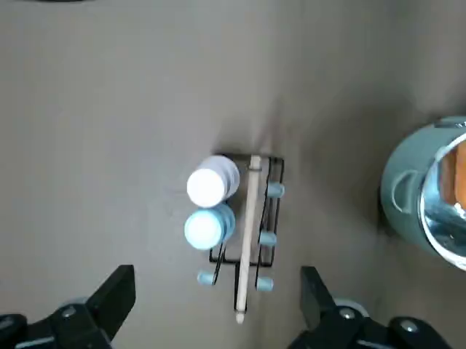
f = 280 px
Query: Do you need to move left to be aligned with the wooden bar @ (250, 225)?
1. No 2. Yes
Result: 1.
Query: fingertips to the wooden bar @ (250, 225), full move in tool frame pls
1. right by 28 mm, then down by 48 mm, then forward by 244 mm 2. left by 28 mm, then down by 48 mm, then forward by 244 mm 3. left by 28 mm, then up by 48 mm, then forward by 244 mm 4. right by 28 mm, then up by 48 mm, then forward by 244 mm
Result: 1.
